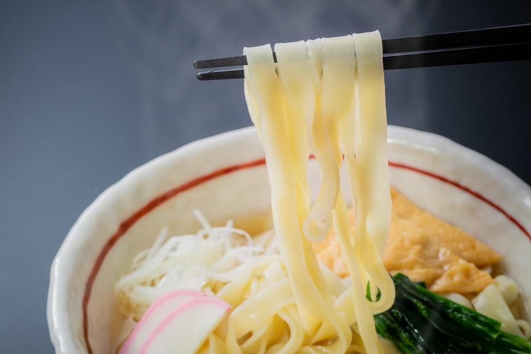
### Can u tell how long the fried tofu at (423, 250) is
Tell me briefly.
Judging from the image, the fried tofu at (423, 250) is about 78 millimeters long.

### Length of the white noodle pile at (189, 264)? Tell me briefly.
The maximum extent of the white noodle pile at (189, 264) is roughly 72 millimeters.

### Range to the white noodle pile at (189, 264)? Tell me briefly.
The white noodle pile at (189, 264) has a depth from the camera of 337 millimeters.

